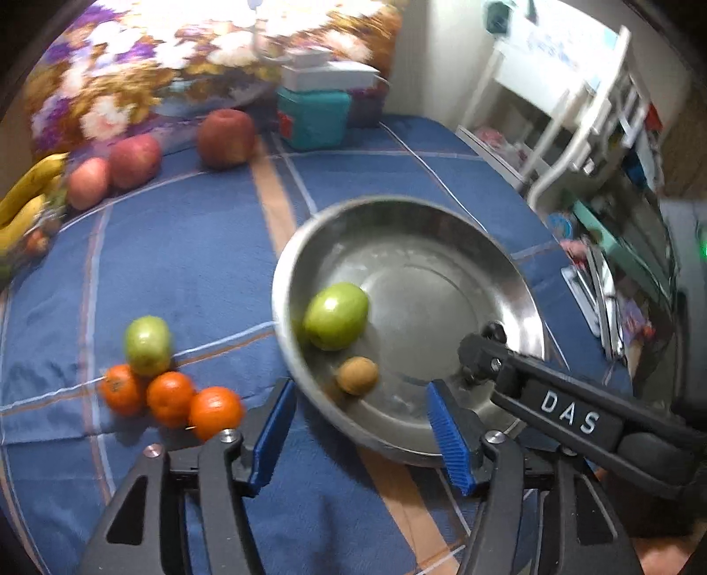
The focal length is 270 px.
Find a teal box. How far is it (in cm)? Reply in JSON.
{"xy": [314, 117], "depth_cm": 26.9}
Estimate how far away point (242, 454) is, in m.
0.066
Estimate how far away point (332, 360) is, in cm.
18.7
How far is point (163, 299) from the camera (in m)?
0.178
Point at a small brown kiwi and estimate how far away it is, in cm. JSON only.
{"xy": [357, 375], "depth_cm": 16.8}
